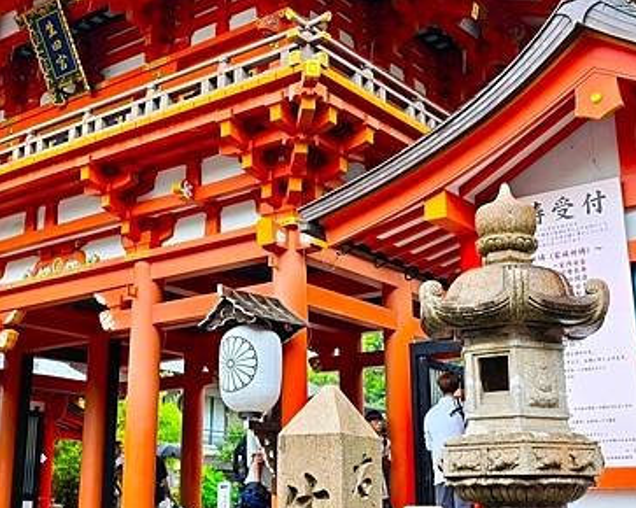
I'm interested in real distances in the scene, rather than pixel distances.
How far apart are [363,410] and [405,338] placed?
312 centimetres

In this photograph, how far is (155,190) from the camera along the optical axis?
1144cm

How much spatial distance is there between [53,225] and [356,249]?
5676mm

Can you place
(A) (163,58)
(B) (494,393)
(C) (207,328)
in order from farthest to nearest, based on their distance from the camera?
(A) (163,58)
(C) (207,328)
(B) (494,393)

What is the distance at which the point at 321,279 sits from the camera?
39.9 ft

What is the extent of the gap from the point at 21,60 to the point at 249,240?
6.17 m

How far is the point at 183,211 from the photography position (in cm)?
1128

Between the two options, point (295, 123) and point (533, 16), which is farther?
point (533, 16)

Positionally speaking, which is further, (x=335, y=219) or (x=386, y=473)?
(x=386, y=473)

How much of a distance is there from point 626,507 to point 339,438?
8.40 ft

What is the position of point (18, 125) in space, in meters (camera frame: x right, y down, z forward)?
(-4.67, -2.00, 14.15)

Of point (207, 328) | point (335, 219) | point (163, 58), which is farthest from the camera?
point (163, 58)

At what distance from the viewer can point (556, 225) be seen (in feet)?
23.5

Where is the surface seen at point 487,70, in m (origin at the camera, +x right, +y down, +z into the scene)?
(2.62, -2.83, 14.35)

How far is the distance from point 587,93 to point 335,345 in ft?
26.0

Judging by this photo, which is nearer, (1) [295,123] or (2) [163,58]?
(1) [295,123]

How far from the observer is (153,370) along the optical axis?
1099 cm

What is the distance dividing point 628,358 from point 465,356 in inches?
74.9

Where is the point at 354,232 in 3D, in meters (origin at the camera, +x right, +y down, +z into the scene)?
(0.31, -0.19, 7.96)

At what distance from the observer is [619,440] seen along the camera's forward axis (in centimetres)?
661

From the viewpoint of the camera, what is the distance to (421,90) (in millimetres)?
13496

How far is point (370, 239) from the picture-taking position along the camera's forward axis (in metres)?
8.22

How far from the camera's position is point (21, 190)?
39.8ft
